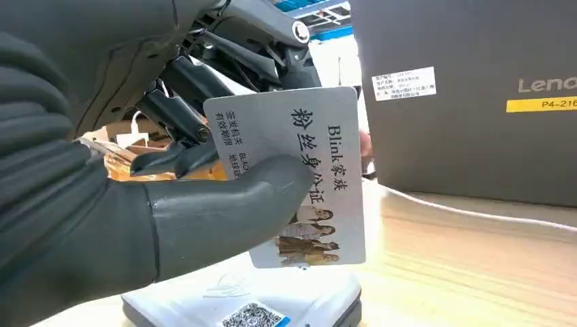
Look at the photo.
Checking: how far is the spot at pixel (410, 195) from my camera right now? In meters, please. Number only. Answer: 0.343
